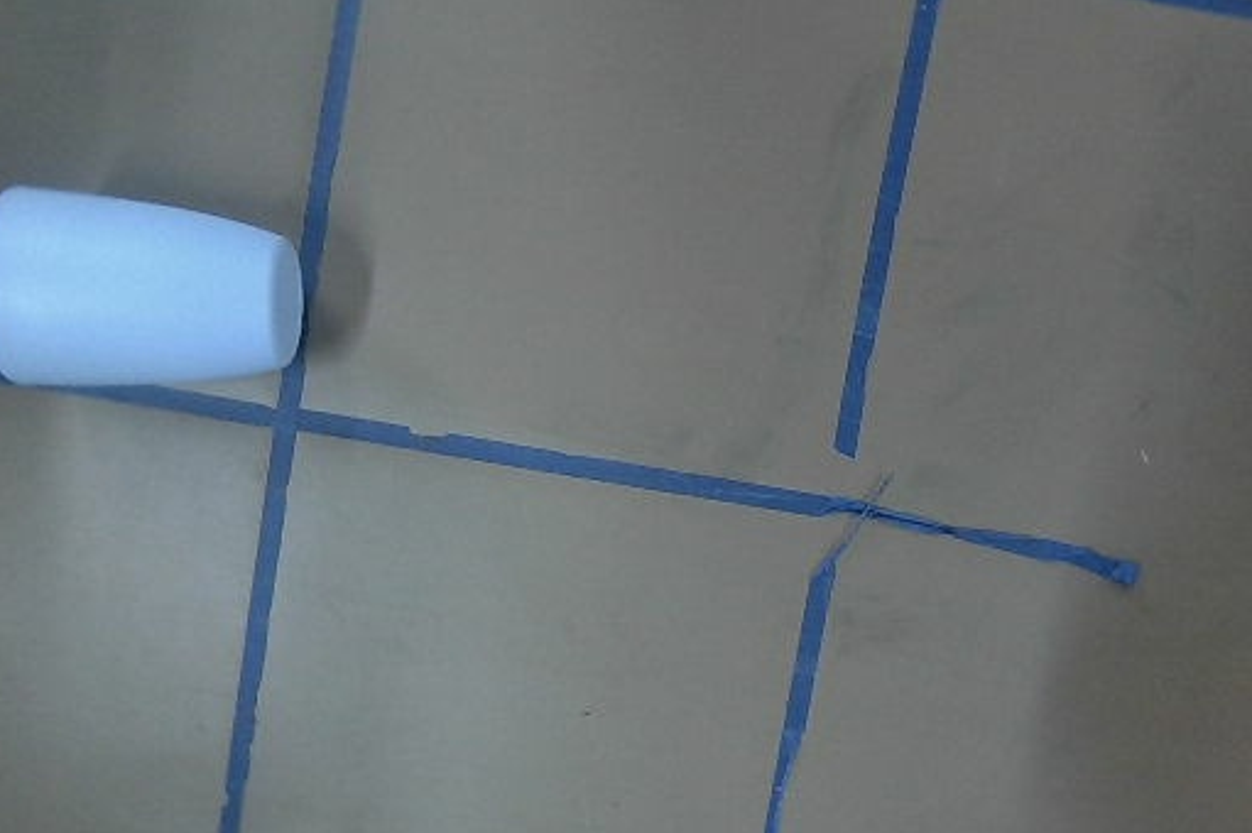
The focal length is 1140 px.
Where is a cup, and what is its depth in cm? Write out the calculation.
Pixel: (101, 290)
Endpoints: (138, 202), (138, 383)
Apparent size = 383 - 202 = 181 px
Real size ≈ 7.1 cm
Distance from the camera = focal length * real size / apparent size = 1140 * 7.1 / 181 = 44.7 cm
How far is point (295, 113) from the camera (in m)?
0.488
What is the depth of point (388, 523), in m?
0.503
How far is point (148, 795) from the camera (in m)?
0.517
